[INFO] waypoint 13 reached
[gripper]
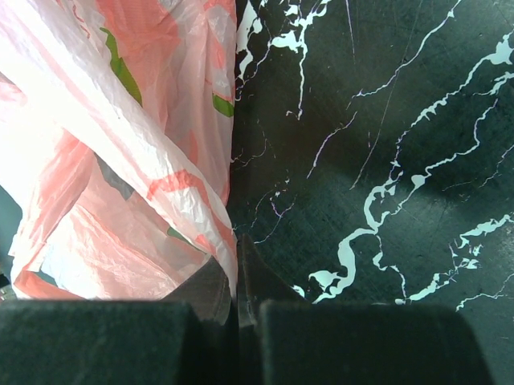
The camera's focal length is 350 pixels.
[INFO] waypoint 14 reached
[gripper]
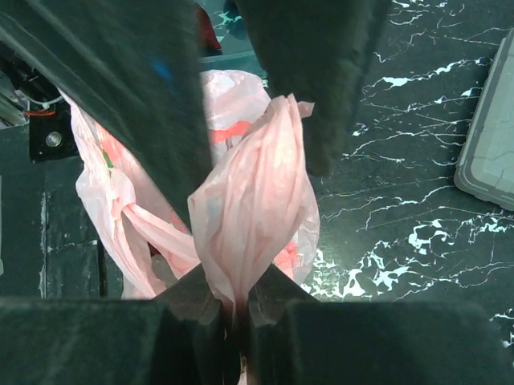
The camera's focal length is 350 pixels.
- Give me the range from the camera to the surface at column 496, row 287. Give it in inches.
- 14.2 inches
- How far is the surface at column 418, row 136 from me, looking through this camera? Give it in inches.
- 16.0 inches
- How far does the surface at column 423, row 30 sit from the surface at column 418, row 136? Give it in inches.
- 5.6 inches
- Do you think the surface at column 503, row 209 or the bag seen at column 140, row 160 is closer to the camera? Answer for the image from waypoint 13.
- The bag seen at column 140, row 160
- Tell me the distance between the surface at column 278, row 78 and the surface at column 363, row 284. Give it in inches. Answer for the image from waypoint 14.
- 12.2 inches
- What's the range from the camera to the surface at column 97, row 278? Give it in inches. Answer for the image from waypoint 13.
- 7.3 inches
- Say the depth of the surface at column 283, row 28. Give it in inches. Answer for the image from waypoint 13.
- 8.4 inches
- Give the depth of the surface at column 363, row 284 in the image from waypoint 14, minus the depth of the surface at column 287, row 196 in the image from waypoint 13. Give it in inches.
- 4.7 inches
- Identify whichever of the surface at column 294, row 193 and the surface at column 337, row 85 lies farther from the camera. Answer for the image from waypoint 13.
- The surface at column 294, row 193
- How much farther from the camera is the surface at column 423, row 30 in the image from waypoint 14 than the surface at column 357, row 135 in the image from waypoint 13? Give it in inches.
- 9.1 inches
